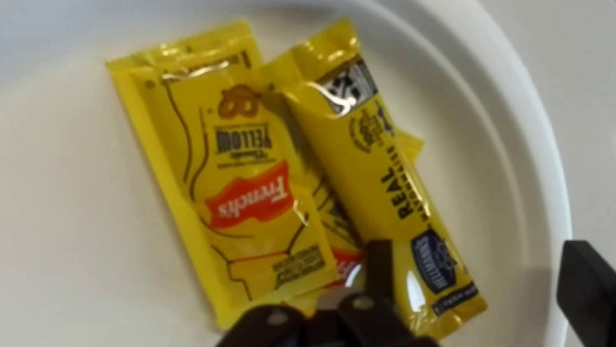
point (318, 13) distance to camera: 0.16 meters
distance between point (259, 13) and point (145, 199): 0.06 meters
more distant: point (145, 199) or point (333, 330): point (145, 199)
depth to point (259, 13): 0.16 meters
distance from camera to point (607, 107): 0.20 meters
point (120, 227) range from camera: 0.16 meters
